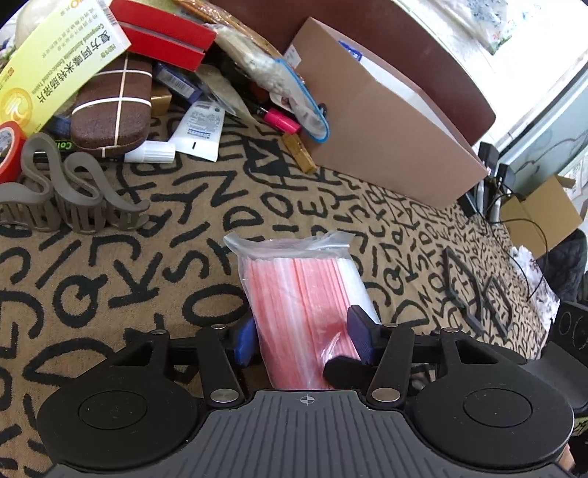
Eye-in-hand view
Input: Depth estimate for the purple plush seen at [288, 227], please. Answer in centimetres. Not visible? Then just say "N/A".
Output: N/A
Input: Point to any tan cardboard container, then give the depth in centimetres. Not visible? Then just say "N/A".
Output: [386, 121], 25.6 centimeters
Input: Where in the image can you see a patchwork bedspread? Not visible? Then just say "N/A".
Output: N/A
